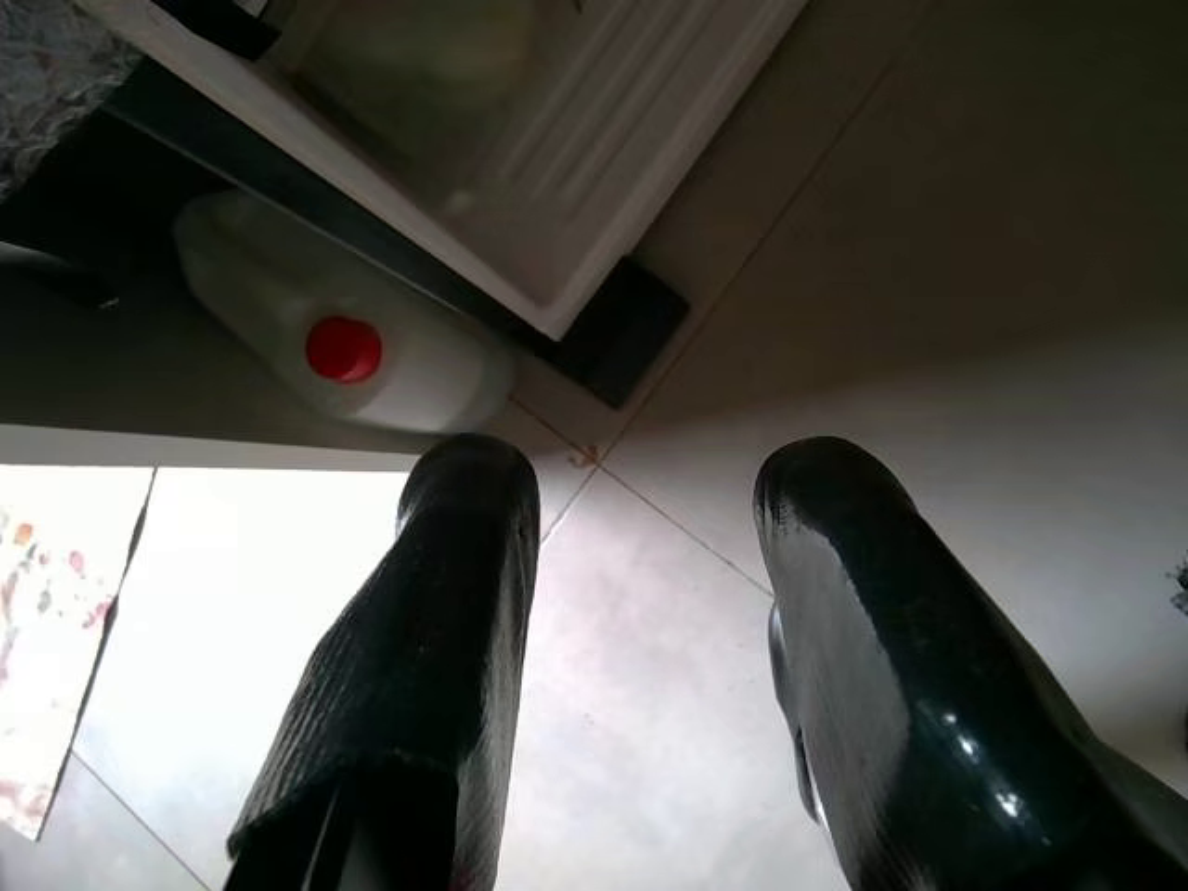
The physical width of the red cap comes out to 0.044 m.
